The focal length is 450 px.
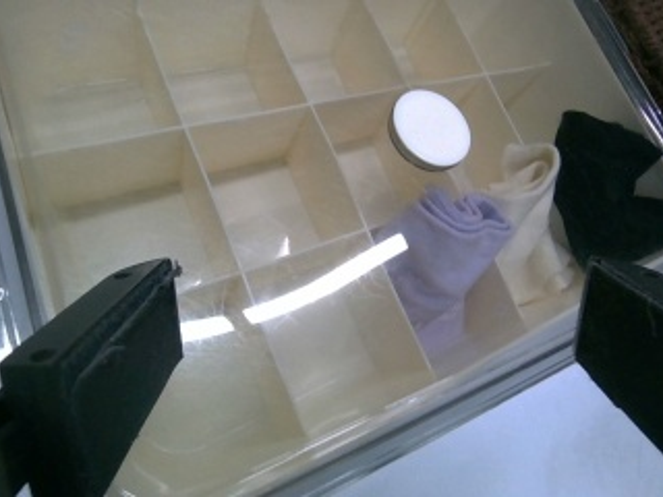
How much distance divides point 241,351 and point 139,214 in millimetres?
79

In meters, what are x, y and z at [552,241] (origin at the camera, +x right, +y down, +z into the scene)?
(0.115, -0.004, 0.234)

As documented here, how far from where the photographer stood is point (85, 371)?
0.203ft

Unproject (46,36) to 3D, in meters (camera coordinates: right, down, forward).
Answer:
(-0.119, -0.089, 0.187)

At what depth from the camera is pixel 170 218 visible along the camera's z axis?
0.214 m

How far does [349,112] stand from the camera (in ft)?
0.743

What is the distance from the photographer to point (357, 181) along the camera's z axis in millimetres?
256

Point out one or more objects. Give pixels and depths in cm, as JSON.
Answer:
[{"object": "purple cloth", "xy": [444, 249], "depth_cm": 18.0}, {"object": "white cloth", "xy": [527, 203], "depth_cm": 20.1}, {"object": "lid", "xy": [309, 187], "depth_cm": 22.8}, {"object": "black cloth", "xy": [618, 191], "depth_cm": 22.5}, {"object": "round knob", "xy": [429, 129], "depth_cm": 18.0}]

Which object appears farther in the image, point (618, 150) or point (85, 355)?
point (618, 150)

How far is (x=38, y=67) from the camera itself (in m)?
0.198

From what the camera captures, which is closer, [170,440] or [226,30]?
[170,440]

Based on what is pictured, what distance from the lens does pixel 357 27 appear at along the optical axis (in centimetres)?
24.9

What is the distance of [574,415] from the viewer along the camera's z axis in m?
0.262

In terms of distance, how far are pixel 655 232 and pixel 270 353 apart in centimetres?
20.4

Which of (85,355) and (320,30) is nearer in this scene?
(85,355)

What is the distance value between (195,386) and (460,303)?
130mm

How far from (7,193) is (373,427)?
12.4 cm

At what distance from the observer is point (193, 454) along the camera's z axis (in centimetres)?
18.7
